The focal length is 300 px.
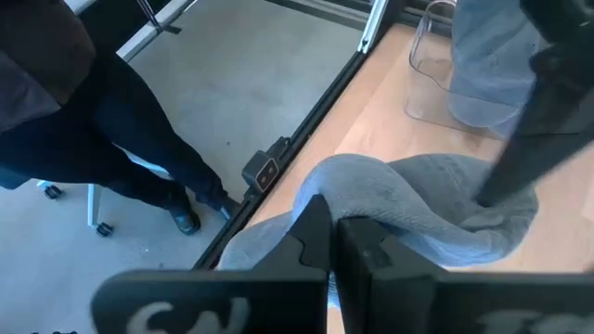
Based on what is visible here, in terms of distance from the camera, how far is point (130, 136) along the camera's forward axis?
812mm

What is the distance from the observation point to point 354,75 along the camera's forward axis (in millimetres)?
568

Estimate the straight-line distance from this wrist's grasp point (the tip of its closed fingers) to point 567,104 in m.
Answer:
0.114

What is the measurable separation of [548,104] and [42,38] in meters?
0.678

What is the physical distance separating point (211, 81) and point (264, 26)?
53.9cm

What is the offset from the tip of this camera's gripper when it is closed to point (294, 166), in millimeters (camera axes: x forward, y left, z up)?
(374, 14, 20)

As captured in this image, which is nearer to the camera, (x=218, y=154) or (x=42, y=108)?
(x=42, y=108)

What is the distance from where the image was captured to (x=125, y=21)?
191.5cm

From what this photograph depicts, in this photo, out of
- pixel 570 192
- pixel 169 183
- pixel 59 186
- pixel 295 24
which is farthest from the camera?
pixel 295 24

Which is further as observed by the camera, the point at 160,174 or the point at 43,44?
the point at 160,174

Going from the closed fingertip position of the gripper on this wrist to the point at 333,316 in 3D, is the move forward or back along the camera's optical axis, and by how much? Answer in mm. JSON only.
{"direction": "forward", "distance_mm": 264}

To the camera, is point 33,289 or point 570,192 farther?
point 33,289

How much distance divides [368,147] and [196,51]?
1788 millimetres

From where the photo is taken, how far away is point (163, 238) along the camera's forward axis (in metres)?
1.290

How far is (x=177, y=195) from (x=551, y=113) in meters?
1.285

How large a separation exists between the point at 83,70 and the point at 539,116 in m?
0.713

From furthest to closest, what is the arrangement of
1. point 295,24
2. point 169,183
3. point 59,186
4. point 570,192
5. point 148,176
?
point 295,24, point 59,186, point 169,183, point 148,176, point 570,192

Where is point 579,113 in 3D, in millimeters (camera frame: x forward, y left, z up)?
(119, -112, 21)

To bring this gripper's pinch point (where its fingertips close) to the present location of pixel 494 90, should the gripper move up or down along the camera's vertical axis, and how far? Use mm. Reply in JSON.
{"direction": "up", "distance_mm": 115}

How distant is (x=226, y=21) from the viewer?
2038 mm

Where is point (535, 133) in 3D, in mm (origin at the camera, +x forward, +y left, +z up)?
(130, -104, 15)

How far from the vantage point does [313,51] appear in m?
1.802

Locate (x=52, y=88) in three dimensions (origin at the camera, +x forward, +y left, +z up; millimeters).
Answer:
(530, 434, 139)

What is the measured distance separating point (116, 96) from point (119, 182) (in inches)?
15.89

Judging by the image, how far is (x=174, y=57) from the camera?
6.336 ft

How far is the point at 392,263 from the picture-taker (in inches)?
2.46

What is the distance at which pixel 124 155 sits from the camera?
0.964 m
